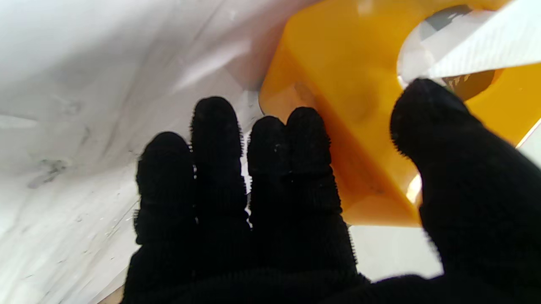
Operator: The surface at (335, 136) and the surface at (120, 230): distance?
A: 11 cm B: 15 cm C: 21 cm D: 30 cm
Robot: C
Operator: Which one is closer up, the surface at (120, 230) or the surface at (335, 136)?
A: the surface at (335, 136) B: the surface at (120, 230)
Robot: A
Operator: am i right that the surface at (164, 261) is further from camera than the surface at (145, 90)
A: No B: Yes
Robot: A
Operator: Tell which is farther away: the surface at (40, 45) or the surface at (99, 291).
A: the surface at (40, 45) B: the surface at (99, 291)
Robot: B
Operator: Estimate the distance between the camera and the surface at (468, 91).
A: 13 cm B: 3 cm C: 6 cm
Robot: A
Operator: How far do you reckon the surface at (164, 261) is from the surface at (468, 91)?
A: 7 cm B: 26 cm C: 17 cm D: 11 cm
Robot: C
